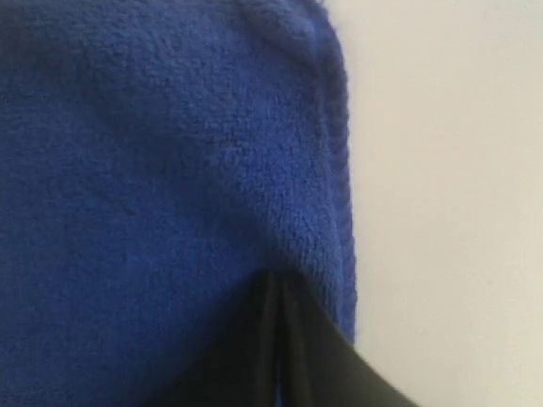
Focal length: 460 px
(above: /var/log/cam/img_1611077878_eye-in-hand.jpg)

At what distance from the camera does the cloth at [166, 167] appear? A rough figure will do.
Approximately 4 in.
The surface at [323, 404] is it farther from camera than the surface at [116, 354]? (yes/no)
No.
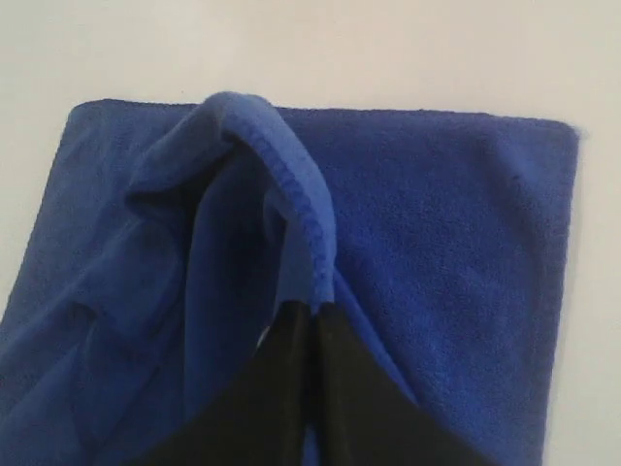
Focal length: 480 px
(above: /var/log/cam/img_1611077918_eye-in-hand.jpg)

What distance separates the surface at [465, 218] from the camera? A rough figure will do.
Approximately 8 in.
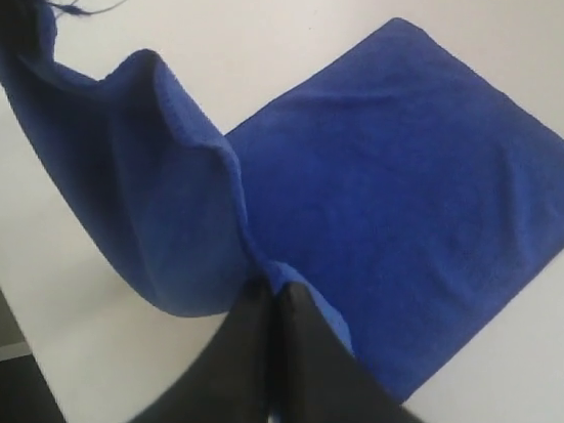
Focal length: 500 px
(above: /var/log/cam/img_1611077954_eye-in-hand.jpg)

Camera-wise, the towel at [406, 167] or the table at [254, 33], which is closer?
The towel.
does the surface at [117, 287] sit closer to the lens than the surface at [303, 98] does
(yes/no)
Yes.
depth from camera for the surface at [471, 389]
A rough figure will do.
Approximately 16 in.
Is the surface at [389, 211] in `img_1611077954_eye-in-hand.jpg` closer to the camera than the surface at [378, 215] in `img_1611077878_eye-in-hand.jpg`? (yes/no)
No.
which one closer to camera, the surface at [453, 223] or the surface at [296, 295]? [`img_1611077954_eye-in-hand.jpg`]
The surface at [296, 295].
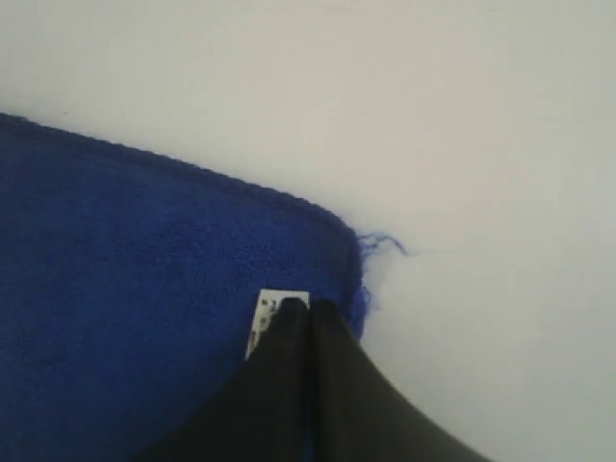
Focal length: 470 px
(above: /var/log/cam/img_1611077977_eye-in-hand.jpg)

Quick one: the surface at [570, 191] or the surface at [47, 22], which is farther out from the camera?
The surface at [47, 22].
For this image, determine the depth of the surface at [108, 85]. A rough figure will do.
Approximately 6 in.
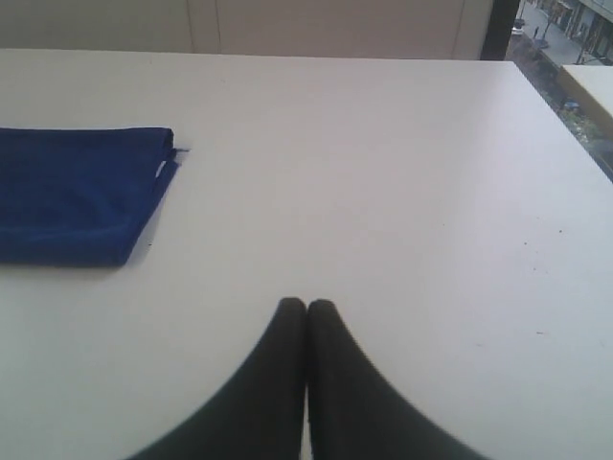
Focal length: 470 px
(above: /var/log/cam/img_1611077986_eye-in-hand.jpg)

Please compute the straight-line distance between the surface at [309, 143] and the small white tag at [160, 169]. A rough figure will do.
Approximately 6 in.
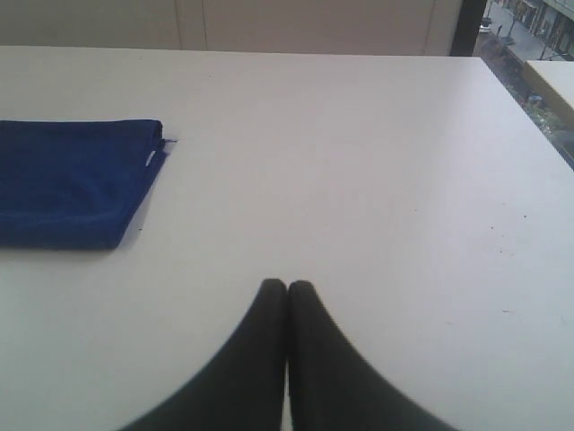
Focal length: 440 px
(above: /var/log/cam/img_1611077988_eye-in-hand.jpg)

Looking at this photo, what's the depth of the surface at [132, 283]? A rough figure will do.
Approximately 13 in.
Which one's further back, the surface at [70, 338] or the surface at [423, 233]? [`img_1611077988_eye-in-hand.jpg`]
The surface at [423, 233].
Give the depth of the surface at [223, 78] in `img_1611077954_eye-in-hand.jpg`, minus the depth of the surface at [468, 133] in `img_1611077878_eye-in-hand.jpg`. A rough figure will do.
17 in.
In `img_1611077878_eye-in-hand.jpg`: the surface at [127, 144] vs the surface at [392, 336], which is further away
The surface at [392, 336].
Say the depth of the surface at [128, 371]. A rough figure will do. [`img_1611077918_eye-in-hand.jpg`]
Approximately 9 in.
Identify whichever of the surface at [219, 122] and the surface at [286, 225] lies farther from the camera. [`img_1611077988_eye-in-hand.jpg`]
The surface at [219, 122].
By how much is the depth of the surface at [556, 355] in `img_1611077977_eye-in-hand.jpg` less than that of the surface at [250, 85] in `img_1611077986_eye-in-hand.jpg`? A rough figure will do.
19 in.
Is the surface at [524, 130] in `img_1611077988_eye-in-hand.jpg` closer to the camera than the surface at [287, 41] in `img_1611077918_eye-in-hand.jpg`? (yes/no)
No.
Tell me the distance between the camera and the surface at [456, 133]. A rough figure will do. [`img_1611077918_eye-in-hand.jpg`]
Approximately 8 in.
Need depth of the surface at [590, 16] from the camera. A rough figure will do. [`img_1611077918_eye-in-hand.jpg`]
Approximately 8 in.
